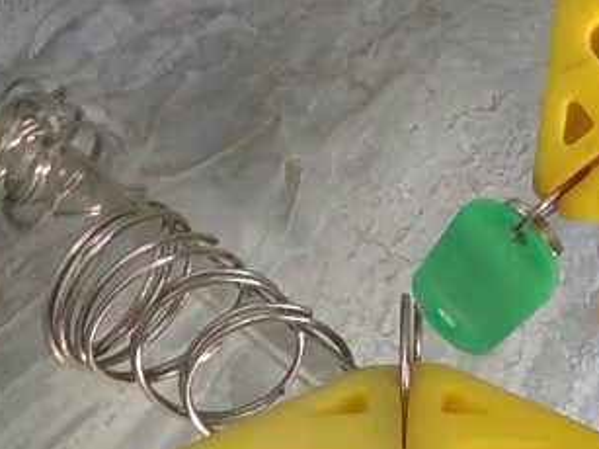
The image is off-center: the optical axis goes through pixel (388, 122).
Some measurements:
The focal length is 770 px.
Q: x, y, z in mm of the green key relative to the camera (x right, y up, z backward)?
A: (16, -26, -128)
